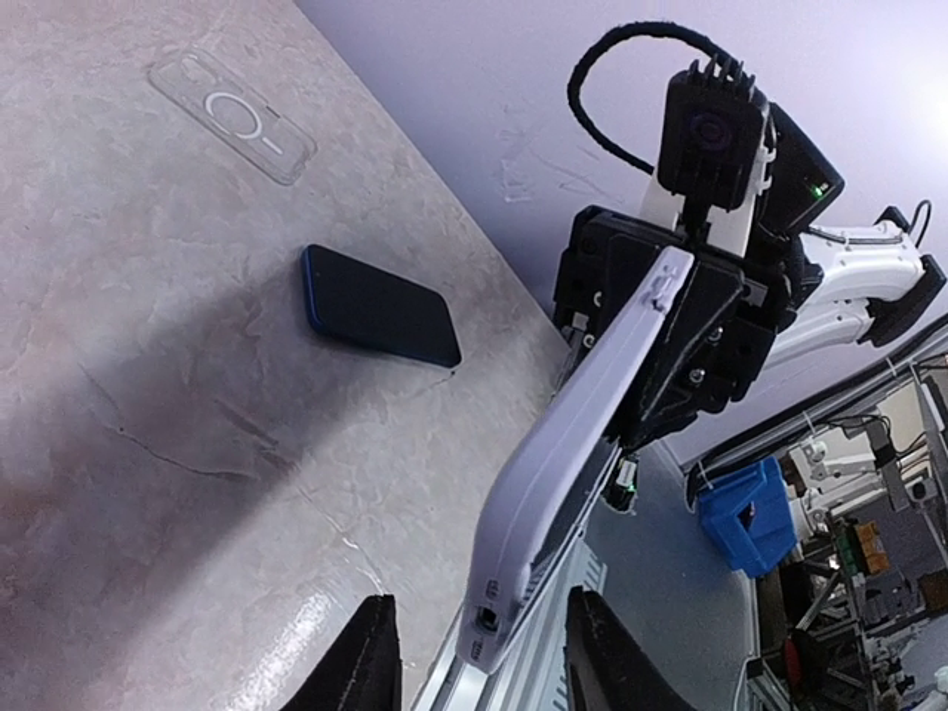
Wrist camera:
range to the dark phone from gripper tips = 28.8 centimetres
